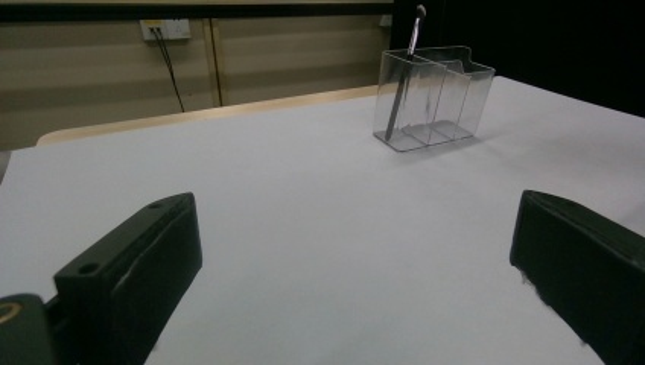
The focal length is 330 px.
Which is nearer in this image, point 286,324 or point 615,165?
point 286,324

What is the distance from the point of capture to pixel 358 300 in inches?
8.23

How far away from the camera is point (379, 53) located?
75.02 inches

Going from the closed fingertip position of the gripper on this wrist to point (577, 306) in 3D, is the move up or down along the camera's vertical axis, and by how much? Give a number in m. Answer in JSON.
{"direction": "down", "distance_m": 0.020}

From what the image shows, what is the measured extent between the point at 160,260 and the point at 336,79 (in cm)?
185.8

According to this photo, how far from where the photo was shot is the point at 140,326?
6.4cm

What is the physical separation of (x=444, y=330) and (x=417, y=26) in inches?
12.76

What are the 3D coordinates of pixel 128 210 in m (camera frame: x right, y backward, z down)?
(-0.163, -0.274, 0.023)

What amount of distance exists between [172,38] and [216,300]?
1.363 metres

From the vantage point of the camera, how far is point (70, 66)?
116.6 cm

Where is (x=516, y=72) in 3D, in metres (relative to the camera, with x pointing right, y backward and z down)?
(0.679, -1.152, -0.389)

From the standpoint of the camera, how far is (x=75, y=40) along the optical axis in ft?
3.741

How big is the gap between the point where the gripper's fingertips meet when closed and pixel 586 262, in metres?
0.065

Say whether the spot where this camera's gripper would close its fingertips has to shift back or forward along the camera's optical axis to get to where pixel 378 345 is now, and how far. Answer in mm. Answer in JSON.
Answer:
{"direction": "forward", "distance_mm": 70}

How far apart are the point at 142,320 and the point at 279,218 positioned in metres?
0.209

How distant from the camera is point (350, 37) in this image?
1.745 m

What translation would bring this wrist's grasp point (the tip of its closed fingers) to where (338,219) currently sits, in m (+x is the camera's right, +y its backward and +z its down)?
(0.003, -0.163, 0.023)

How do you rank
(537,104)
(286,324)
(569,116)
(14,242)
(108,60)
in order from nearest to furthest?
1. (286,324)
2. (14,242)
3. (569,116)
4. (537,104)
5. (108,60)

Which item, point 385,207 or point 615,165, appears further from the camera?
point 615,165

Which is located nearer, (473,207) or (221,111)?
(473,207)

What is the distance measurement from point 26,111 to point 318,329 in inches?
57.60

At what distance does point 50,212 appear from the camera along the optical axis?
0.269 metres

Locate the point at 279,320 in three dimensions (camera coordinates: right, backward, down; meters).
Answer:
(-0.026, -0.195, 0.081)

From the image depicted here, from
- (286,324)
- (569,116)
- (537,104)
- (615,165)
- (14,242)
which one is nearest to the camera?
(286,324)

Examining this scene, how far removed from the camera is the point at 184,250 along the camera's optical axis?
0.082m

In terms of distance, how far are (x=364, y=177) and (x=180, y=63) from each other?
51.14 inches

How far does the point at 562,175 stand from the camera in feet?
1.155
